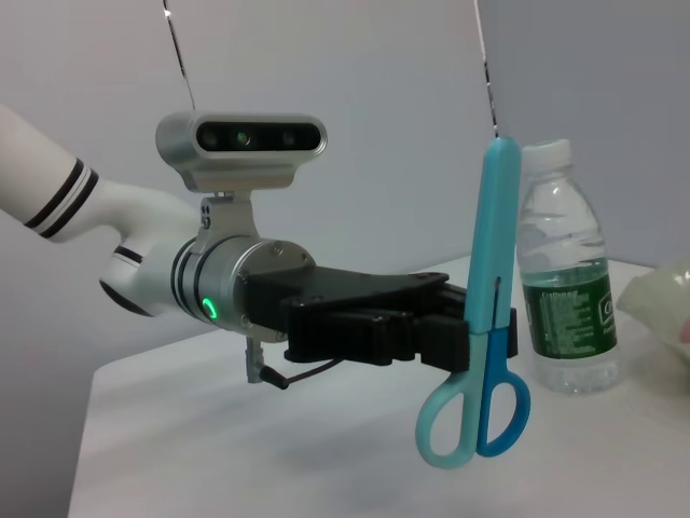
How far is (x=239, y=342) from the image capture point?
76.6 centimetres

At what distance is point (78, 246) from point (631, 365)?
62.5cm

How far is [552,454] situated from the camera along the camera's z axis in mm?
402

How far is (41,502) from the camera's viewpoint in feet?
2.72

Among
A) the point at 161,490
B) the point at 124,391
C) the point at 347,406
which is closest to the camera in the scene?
the point at 161,490

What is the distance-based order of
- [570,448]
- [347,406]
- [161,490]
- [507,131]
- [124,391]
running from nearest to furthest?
1. [570,448]
2. [161,490]
3. [347,406]
4. [124,391]
5. [507,131]

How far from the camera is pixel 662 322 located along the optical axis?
47.7 cm

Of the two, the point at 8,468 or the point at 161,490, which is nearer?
the point at 161,490

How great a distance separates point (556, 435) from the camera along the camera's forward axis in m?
0.42

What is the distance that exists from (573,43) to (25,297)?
0.70 meters

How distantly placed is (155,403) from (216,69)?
0.41m

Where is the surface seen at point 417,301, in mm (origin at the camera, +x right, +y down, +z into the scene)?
(29, 18, 292)

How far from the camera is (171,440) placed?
53.9 cm

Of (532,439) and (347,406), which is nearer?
(532,439)

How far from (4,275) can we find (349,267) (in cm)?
42.3

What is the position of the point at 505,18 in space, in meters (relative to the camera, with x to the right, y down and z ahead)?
(0.195, -0.308, 0.840)

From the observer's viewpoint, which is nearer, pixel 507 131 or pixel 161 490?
pixel 161 490

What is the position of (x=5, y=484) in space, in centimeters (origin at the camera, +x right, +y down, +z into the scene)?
(-42.8, 27.6, 81.2)

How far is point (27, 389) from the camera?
801 millimetres

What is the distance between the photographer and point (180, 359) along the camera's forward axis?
2.454 ft

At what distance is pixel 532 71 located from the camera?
0.81 meters

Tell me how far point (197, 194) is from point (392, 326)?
23.69 inches

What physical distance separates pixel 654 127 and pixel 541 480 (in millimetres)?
424
